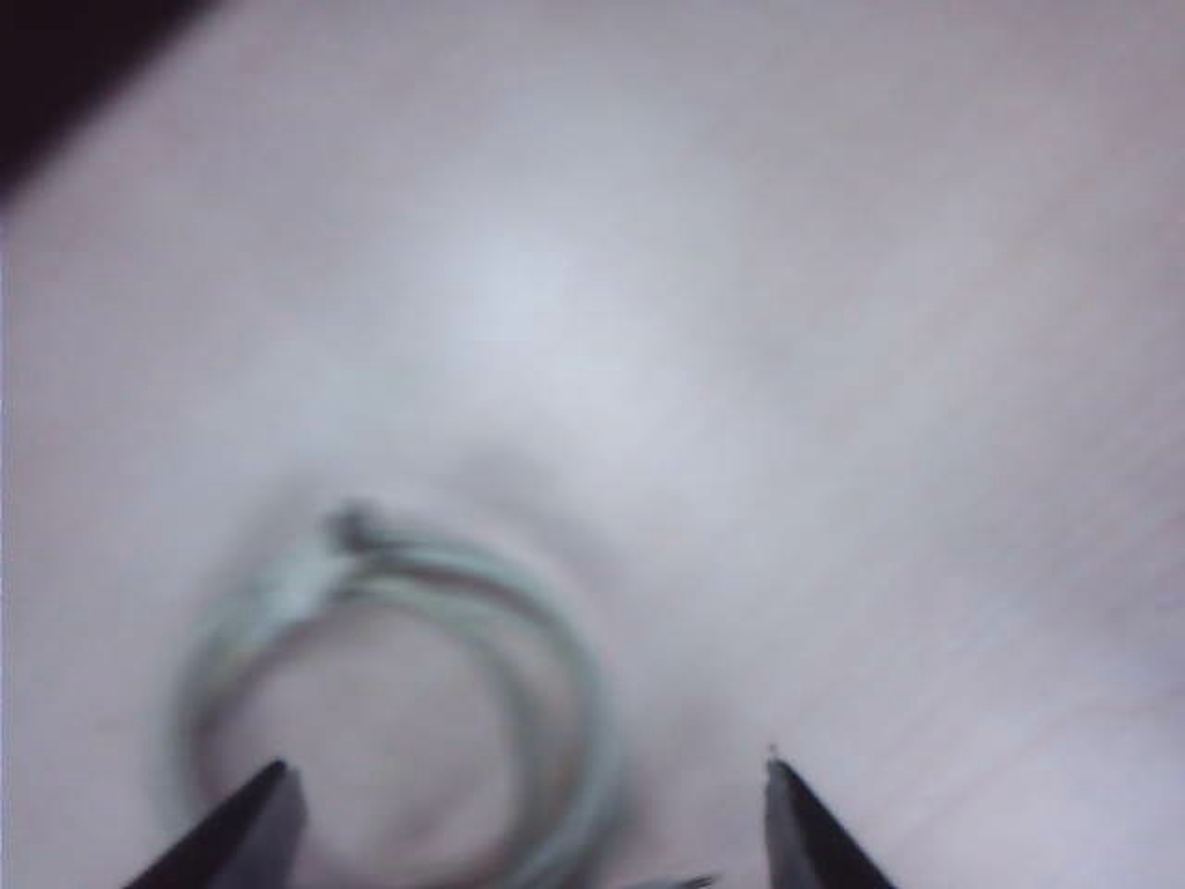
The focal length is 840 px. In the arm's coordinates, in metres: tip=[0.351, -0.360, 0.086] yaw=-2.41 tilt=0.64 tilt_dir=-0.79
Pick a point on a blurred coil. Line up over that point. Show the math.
Blurred coil: pixel (400, 704)
Spot straight below the gripper: (562, 706)
Error right in the picture ≈ -0.028 m
Error up in the picture ≈ -0.001 m
Picture right, in the arm's axes = (cos(yaw), sin(yaw)) = (cos(-2.41), sin(-2.41)) = (-0.744, -0.668)
Picture up, in the arm's axes = (-sin(yaw), cos(yaw)) = (0.668, -0.744)
Move = error right · picture right + error up · picture up = -0.028 · (-0.744, -0.668) + (-0.001) · (0.668, -0.744) = (0.020, 0.019) m
Target = tip + move = (0.351, -0.360) + (0.020, 0.019) = (0.371, -0.341) m
Length of the move = √(0.020² + 0.019²) = 0.028 m
Lined up before moving (within 0.02 m)? 0.028 ≥ 0.02, so no
